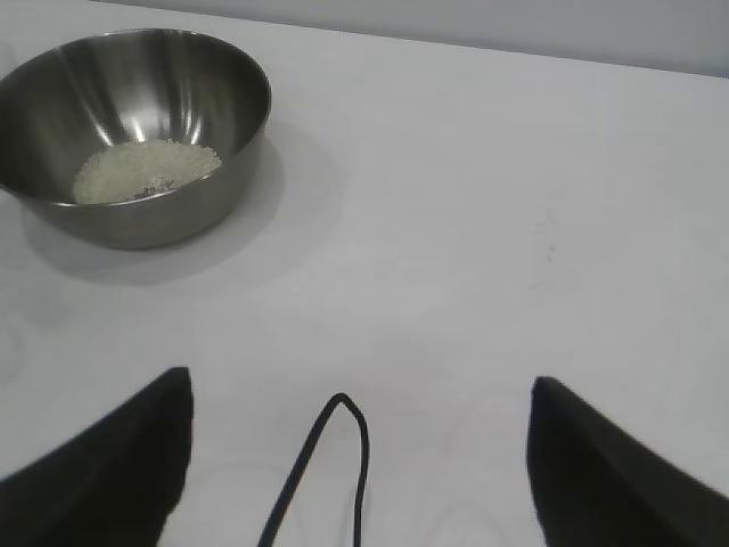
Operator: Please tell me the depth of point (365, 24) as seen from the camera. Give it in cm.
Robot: 56.3 cm
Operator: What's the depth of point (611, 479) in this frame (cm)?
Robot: 8.9 cm
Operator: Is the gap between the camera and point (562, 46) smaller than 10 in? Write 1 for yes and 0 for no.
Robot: 0
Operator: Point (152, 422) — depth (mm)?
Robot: 96 mm
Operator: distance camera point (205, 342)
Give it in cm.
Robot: 31.0 cm
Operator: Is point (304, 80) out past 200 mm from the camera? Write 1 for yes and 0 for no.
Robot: 1
